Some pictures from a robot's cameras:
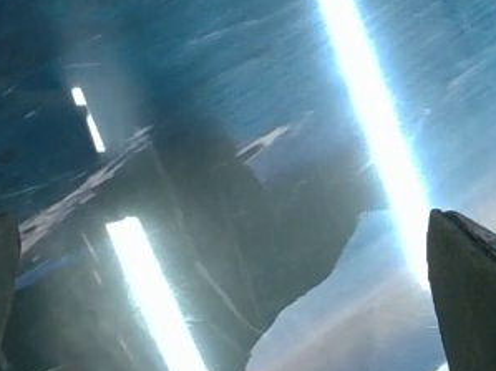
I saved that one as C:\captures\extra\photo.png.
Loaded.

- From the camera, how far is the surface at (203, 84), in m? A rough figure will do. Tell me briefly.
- Roughly 0.26 meters from the viewpoint.
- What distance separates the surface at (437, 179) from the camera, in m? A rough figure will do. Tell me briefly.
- Roughly 0.30 meters.
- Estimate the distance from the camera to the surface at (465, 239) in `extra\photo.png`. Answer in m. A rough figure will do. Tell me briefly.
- Maybe 0.13 meters.
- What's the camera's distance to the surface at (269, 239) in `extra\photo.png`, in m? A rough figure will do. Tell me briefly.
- About 0.28 meters from the camera.
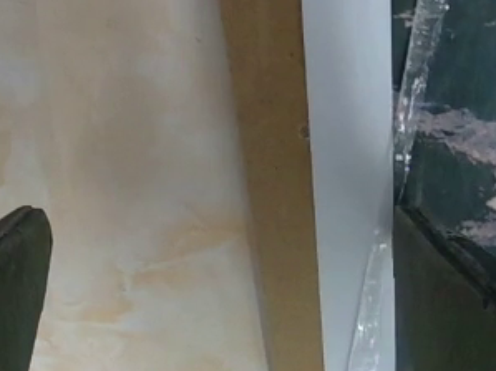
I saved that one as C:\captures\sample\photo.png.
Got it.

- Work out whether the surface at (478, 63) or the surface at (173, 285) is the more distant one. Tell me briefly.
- Farther: the surface at (173, 285)
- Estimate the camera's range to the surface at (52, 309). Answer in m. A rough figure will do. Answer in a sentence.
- The surface at (52, 309) sits about 0.18 meters away.
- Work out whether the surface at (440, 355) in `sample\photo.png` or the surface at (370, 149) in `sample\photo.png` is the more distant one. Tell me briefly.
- The surface at (370, 149) in `sample\photo.png`, I'd say.
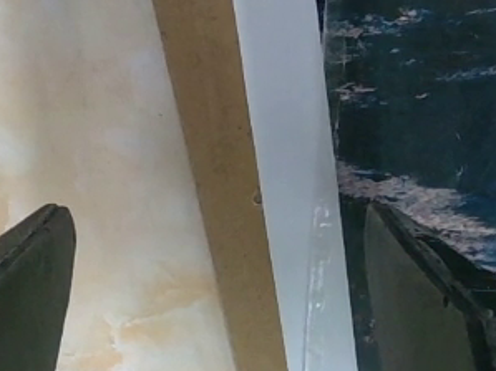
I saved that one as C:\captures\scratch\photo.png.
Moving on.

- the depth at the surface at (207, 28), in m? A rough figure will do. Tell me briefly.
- Approximately 0.15 meters.
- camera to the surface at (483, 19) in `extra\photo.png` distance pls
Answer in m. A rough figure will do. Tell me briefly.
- Maybe 0.29 meters.
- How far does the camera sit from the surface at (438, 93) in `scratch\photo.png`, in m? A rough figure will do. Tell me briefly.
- 0.14 meters or so.
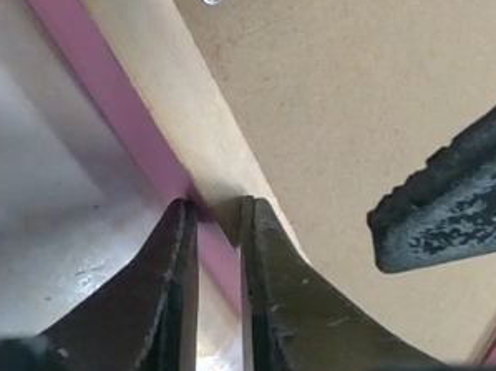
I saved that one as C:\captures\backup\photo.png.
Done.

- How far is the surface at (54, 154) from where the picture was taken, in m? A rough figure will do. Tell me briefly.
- 0.14 meters, roughly.
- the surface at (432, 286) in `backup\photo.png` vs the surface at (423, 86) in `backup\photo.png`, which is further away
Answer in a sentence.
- The more distant is the surface at (432, 286) in `backup\photo.png`.
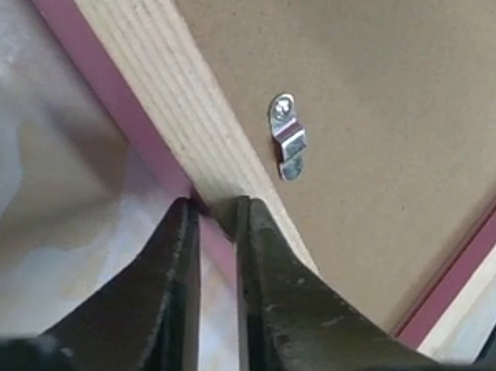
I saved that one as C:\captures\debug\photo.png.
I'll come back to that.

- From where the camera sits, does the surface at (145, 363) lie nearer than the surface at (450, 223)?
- yes
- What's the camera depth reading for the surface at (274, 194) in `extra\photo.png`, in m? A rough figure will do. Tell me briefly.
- Approximately 0.28 meters.
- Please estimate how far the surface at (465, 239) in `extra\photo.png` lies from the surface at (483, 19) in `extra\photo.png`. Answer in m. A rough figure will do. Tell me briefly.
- Looks like 0.19 meters.
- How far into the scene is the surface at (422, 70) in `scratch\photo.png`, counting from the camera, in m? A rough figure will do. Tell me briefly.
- Roughly 0.14 meters from the viewpoint.
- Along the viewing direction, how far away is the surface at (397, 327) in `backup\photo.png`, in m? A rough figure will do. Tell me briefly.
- Maybe 0.24 meters.
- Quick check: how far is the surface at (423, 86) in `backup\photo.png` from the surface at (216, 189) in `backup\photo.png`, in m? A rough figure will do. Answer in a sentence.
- It comes to 0.09 meters.
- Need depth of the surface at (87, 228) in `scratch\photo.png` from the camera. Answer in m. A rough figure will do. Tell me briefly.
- Maybe 0.18 meters.
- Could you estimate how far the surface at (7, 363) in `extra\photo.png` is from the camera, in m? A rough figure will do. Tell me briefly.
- Estimated at 0.26 meters.
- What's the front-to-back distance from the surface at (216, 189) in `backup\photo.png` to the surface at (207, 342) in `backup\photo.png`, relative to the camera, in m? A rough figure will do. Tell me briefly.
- Looks like 0.04 meters.
